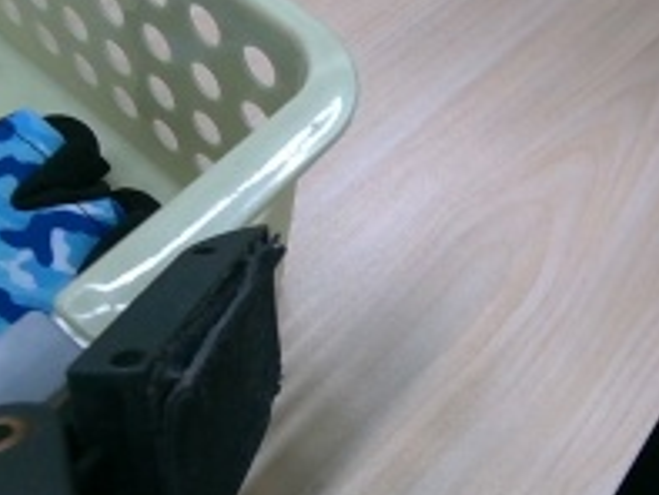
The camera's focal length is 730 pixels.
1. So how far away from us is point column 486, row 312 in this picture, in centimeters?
20 cm
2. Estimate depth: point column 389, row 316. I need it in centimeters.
20 cm
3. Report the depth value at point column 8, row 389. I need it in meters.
0.10 m
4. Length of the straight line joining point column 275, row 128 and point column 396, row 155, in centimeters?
11 cm
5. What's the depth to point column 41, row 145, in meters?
0.19 m
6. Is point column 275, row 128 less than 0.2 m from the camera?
yes
